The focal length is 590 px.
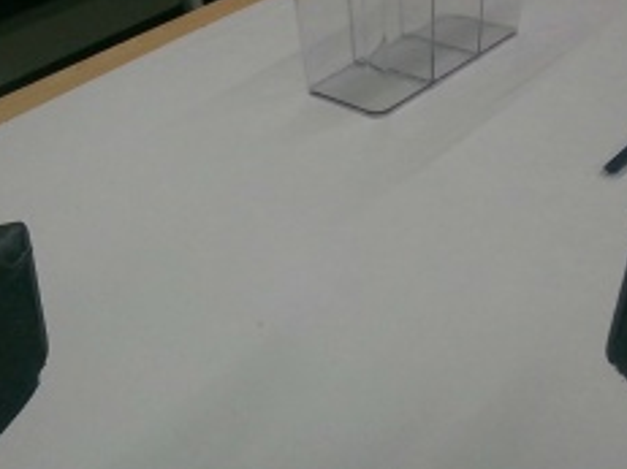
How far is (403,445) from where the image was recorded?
0.169m

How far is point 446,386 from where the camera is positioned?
183mm

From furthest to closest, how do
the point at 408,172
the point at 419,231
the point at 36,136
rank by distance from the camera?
the point at 36,136, the point at 408,172, the point at 419,231

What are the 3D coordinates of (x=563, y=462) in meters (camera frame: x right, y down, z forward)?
(0.068, 0.062, 0.160)

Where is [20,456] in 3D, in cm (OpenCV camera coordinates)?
(-9.4, 7.1, 18.0)

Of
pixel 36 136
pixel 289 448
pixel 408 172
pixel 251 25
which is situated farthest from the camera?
pixel 251 25

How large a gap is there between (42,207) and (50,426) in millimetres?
143

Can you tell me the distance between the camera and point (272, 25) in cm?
44.7

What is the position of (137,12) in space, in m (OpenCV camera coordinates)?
(-0.551, -0.691, 1.848)

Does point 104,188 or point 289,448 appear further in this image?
point 104,188

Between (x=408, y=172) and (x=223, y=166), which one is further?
(x=223, y=166)

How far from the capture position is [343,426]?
6.93 inches

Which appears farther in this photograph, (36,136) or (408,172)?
(36,136)

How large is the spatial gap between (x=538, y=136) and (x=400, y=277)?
114 mm

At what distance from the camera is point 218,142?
1.058 ft

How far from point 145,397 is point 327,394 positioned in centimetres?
6.2

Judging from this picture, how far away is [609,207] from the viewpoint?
0.239 m

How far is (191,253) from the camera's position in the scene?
250mm

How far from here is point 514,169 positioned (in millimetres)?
266

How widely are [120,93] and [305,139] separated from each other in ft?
0.507

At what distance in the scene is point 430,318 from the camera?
205 mm

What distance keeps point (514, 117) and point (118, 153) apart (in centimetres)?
21.1
